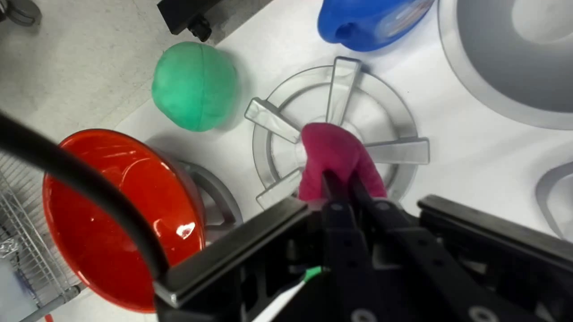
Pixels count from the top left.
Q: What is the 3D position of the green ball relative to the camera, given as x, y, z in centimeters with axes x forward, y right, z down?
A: (23.3, -6.6, -5.2)
